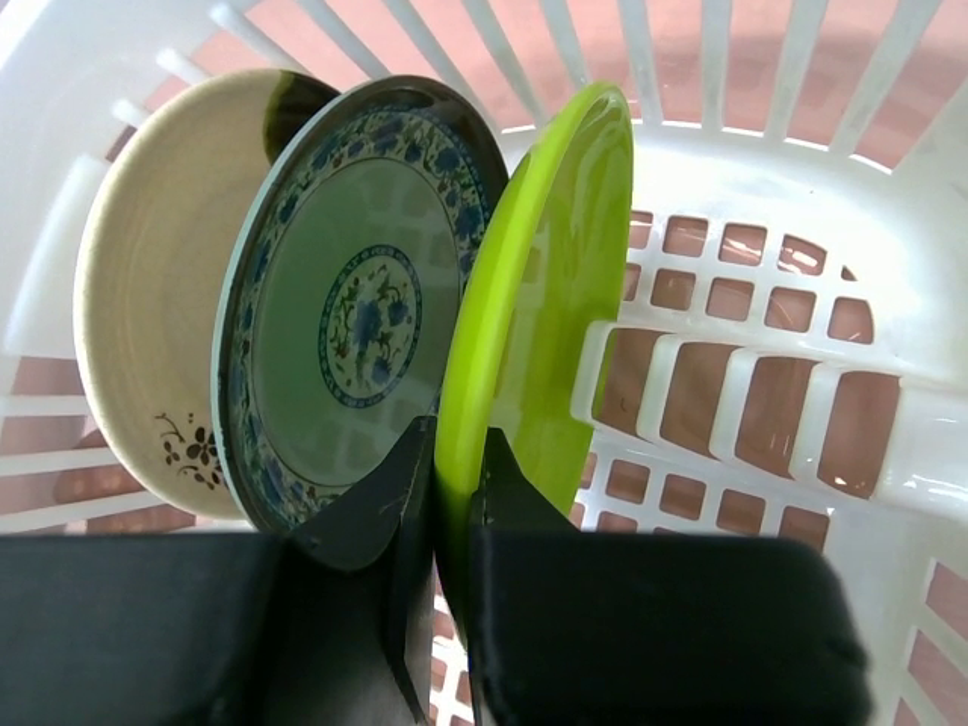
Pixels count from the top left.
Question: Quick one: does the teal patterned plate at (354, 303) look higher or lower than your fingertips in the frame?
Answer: The teal patterned plate at (354, 303) is higher in the frame.

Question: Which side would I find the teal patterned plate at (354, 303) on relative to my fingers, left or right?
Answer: Left!

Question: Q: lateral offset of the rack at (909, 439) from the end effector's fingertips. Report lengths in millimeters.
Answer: That's 130 millimeters right.

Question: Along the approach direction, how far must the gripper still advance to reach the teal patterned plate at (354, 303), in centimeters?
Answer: About 4.8 centimeters along the axis.

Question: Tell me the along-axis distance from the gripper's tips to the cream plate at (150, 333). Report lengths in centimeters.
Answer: I'd say 2.9 centimeters.

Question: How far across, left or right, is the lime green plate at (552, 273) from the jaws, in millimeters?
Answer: Something like 27 millimeters right.

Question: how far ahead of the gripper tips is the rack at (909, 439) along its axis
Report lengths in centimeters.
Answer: Still 1.2 centimeters.

